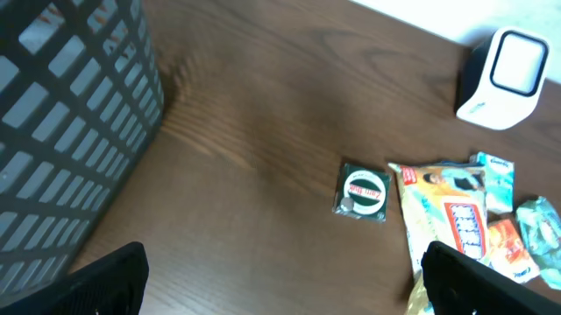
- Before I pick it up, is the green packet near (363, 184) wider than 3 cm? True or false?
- True
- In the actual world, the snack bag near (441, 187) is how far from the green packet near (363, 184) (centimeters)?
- 9.3 cm
